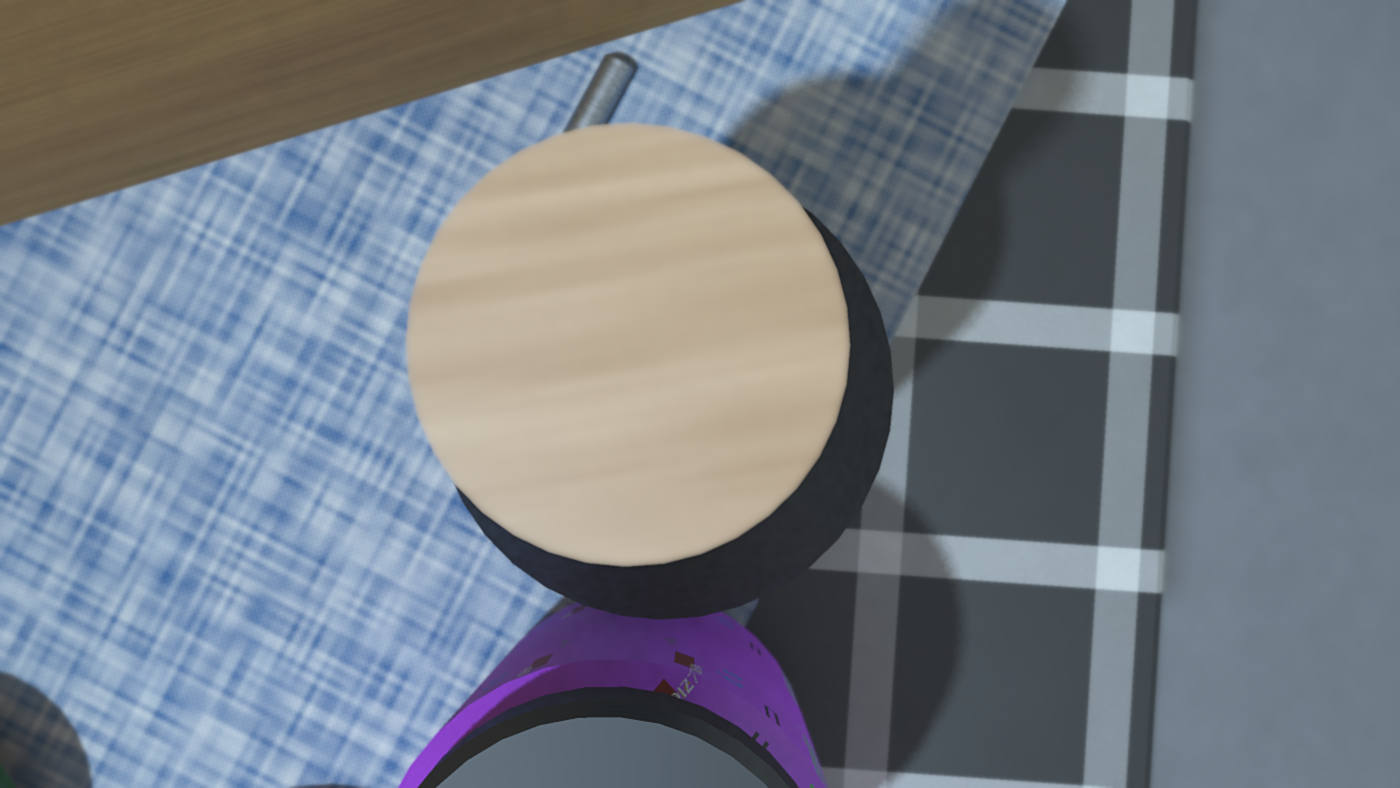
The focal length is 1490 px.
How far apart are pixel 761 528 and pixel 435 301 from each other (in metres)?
0.073

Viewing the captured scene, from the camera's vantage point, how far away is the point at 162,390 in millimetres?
332

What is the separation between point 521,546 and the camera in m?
0.182

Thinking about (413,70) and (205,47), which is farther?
(413,70)

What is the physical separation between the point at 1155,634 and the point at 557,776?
6.98 inches

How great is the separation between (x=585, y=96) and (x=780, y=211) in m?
0.235

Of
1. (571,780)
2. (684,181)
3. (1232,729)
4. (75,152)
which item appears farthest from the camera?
(1232,729)

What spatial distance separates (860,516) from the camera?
1.093 feet

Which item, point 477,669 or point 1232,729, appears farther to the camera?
point 1232,729

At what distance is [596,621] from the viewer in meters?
0.274

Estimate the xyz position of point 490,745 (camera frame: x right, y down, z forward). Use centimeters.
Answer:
(-2.9, 4.8, 20.4)

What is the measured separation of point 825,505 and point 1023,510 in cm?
16.5

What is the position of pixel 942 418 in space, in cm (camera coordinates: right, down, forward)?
(5.4, 0.5, 33.4)

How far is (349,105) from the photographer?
322 millimetres

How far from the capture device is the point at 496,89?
33.4 cm

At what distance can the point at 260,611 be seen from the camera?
33.1 centimetres

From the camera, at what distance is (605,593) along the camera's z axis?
18.4 cm
